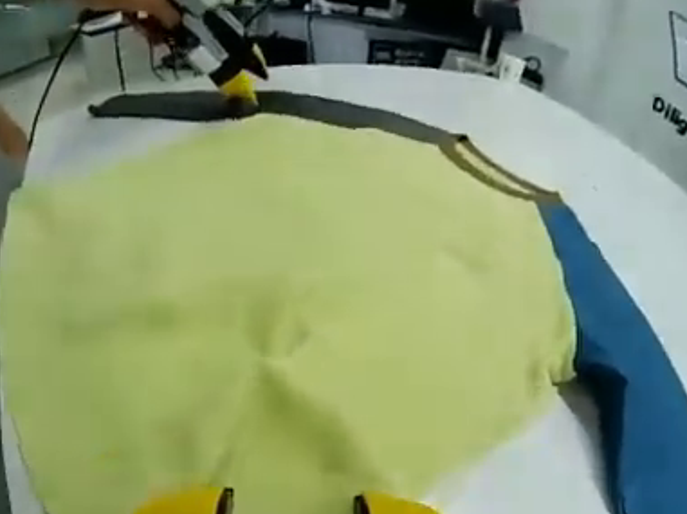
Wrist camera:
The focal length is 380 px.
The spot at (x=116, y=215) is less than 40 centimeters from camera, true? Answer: Yes.
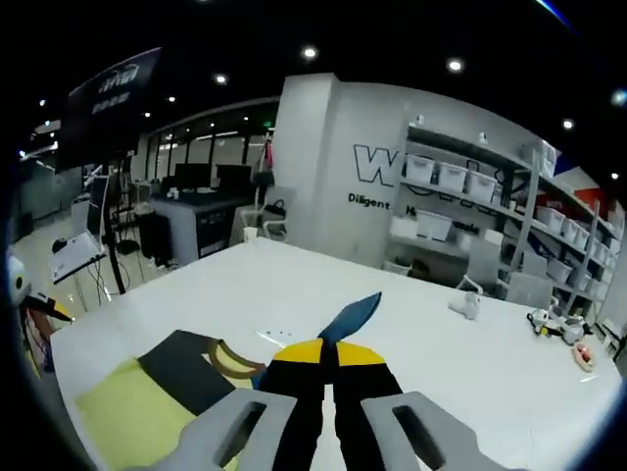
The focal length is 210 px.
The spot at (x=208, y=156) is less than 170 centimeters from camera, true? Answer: No.
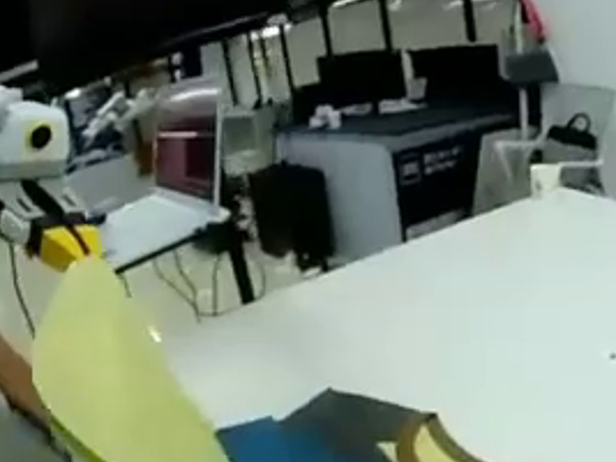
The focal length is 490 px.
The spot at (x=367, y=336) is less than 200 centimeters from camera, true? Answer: Yes.
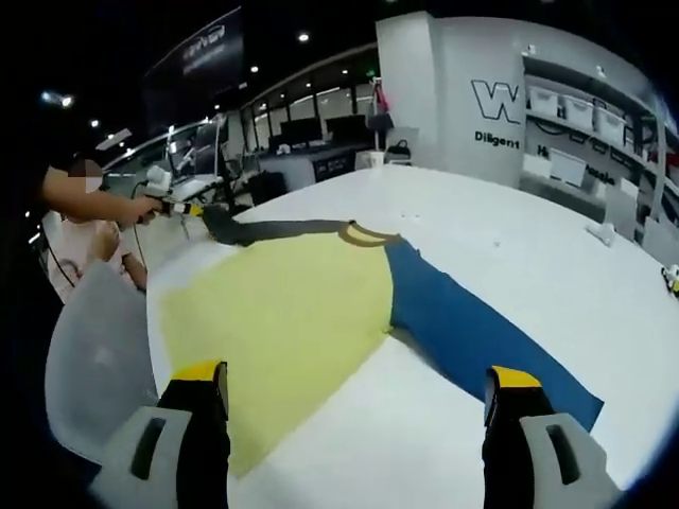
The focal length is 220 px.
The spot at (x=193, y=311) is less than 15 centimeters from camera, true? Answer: No.
